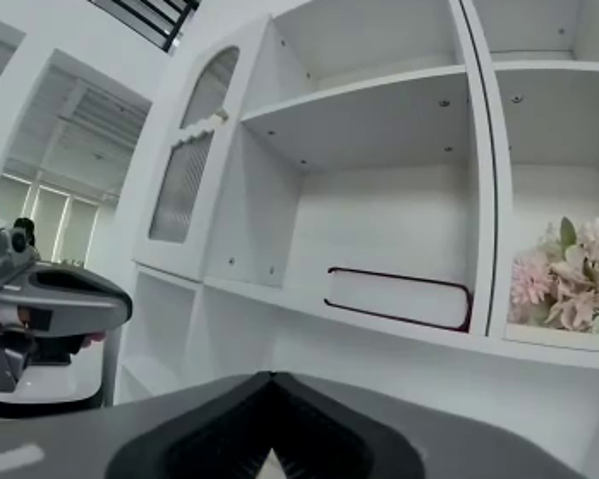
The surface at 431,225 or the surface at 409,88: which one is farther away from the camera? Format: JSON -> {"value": "surface at 431,225"}
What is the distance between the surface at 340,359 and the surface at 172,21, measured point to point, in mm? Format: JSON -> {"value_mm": 2706}
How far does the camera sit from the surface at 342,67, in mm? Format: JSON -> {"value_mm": 639}
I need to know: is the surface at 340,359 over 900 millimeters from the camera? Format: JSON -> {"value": false}
